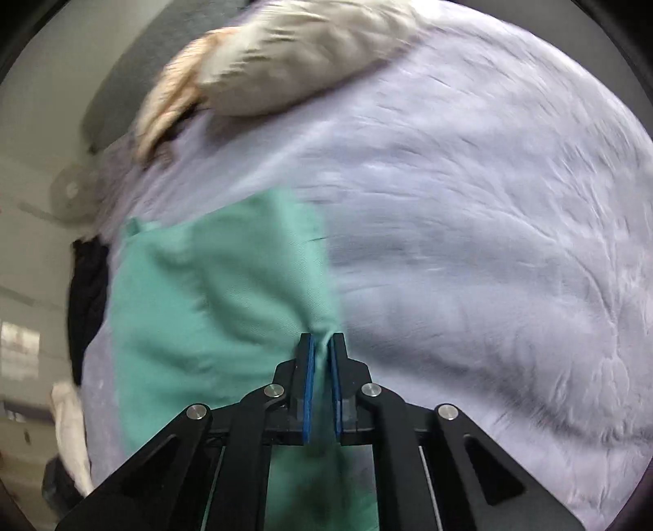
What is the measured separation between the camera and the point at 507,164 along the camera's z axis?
0.103 m

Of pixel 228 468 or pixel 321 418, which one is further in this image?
pixel 321 418

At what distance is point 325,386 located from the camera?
0.359ft

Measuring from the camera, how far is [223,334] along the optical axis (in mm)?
145

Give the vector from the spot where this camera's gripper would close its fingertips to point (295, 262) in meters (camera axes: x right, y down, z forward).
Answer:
(-0.016, -0.044, 0.006)

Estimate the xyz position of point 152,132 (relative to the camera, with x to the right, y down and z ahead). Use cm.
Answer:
(-46.4, -39.3, 47.5)

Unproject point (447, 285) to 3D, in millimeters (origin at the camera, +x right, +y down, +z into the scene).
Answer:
(59, 4, 109)

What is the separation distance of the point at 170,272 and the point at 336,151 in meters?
0.162

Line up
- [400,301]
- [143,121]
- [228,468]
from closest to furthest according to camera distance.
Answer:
[228,468] → [400,301] → [143,121]

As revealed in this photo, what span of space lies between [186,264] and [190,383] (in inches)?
3.56

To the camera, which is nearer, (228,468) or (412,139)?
(228,468)

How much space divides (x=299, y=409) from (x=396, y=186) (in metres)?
0.125

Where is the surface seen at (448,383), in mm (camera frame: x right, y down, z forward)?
(57, 49, 97)

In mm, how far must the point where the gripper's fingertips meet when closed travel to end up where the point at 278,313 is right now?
31

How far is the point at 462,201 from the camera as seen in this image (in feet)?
0.373

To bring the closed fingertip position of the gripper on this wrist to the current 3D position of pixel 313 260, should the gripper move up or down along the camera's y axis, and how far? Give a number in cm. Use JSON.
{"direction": "up", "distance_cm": 4.6}

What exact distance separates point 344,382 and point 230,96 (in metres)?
0.373

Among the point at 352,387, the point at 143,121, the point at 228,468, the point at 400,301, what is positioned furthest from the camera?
the point at 143,121

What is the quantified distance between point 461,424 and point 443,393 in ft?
0.141

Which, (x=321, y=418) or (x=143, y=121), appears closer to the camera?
(x=321, y=418)

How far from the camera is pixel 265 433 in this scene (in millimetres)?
61

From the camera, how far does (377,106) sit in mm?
160

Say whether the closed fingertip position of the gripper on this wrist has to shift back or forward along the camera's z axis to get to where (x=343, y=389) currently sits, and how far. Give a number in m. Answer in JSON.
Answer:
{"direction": "back", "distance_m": 0.048}

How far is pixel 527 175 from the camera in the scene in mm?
96

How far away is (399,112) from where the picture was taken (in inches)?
5.83

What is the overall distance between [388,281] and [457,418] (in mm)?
79

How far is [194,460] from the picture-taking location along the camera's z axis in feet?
0.154
